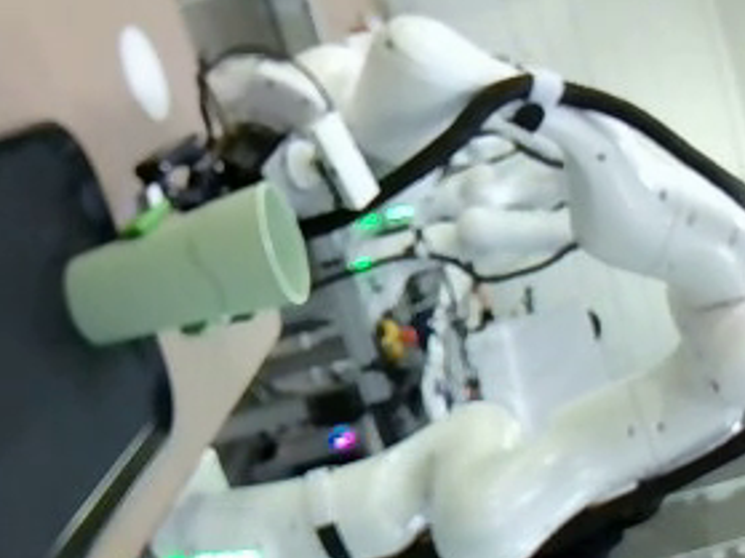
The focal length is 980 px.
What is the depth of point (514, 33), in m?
4.967
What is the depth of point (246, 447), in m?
3.071
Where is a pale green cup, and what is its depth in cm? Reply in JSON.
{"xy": [225, 257], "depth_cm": 64.5}
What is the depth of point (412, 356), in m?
2.605
